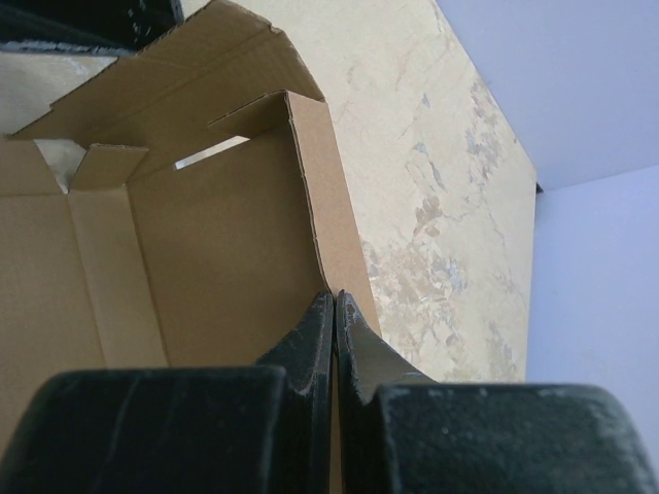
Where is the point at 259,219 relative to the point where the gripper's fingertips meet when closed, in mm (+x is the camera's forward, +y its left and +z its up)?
(29, 33, 33)

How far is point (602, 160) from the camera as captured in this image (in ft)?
2.276

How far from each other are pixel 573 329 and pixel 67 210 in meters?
0.655

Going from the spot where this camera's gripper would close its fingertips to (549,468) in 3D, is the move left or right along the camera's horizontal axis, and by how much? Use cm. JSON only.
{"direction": "right", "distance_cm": 1.7}

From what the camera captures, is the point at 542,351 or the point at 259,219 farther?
the point at 542,351

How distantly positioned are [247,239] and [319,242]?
0.172ft

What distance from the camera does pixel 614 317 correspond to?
581 millimetres

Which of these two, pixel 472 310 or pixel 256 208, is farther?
pixel 472 310

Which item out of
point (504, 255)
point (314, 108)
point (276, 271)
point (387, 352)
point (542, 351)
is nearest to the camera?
point (387, 352)

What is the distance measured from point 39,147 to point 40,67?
0.143 feet

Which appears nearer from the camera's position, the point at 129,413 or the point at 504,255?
the point at 129,413

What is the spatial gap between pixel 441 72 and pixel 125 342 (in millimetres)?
495

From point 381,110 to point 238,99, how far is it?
0.912ft

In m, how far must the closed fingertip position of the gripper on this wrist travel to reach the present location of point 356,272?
0.016

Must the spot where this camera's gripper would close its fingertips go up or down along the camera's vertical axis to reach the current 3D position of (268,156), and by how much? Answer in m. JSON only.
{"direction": "up", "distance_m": 0.059}

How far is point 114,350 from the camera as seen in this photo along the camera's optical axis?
0.668 feet

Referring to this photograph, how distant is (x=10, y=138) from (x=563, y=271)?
2.378 ft

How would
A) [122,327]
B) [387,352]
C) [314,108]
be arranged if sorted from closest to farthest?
[387,352] < [314,108] < [122,327]

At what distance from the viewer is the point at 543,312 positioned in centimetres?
65.5

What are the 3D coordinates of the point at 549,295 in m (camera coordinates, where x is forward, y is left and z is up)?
(0.664, -0.349, -0.070)

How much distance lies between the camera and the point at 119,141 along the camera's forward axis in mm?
191

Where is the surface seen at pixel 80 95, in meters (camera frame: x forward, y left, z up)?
(0.158, 0.102, 0.063)

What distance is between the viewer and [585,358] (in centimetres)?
57.5

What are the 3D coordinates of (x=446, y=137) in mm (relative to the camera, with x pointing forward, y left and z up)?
(510, -137, 146)

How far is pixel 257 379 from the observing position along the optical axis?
0.111ft

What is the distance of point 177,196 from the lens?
20.3 cm

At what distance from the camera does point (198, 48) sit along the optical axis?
0.139m
